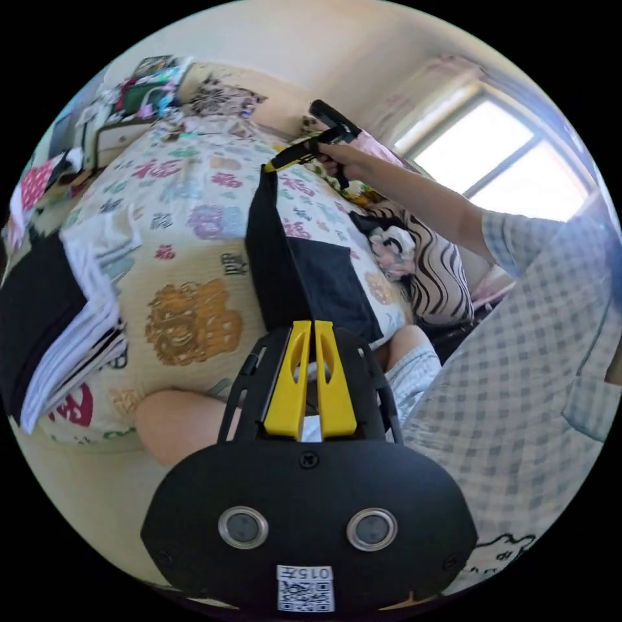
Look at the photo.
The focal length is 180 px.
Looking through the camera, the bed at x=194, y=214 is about 41.1 cm away.
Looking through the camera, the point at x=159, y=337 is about 26.1 cm away.
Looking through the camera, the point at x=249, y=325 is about 38.3 cm away.
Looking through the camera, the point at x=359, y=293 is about 62.6 cm away.
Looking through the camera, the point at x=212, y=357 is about 31.2 cm away.
